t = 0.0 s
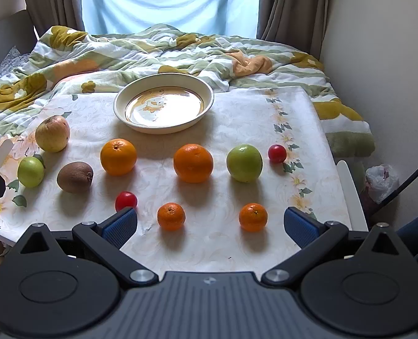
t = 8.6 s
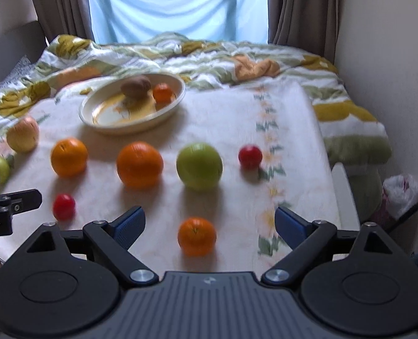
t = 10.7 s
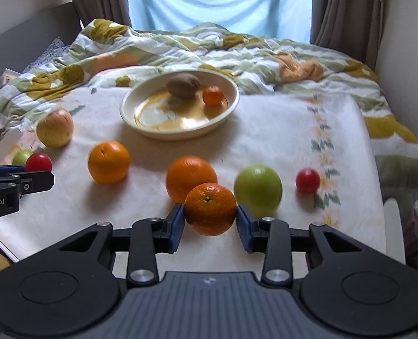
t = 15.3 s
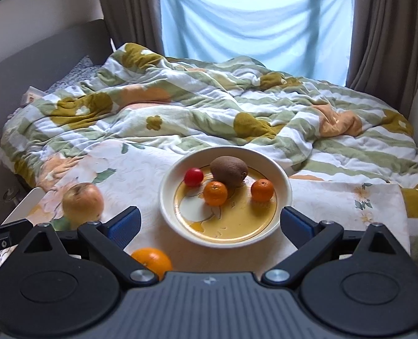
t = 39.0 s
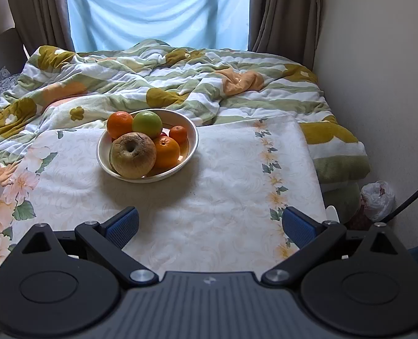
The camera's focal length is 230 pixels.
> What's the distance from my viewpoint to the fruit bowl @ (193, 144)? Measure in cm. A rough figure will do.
41
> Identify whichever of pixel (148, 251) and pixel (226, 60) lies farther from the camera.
pixel (226, 60)
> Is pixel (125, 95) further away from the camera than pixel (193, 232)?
Yes.
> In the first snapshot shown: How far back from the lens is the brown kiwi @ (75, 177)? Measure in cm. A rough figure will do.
29
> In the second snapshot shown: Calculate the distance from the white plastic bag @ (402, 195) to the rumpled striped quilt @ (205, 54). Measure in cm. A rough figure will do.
102
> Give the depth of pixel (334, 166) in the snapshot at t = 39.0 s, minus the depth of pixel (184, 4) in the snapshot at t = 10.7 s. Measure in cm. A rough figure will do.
-70
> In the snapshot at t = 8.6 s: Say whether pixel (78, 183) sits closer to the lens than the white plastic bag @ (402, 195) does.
Yes.
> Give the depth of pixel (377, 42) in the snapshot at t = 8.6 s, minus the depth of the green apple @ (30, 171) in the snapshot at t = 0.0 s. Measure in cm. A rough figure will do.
36
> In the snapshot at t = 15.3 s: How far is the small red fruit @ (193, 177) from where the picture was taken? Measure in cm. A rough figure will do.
36
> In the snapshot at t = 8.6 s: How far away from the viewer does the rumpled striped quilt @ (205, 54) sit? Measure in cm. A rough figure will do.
103
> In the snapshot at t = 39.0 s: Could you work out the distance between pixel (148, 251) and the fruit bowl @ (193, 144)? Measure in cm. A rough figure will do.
20
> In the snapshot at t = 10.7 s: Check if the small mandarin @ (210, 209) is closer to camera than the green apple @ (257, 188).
Yes.
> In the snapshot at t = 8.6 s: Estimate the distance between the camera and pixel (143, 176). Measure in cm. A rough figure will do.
25
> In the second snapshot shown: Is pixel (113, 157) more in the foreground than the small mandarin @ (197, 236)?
No.
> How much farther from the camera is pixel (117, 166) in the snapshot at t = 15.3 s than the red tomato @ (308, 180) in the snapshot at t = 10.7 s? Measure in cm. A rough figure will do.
18
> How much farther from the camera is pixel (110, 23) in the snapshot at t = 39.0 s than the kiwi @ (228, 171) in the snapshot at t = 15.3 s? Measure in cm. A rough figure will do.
91
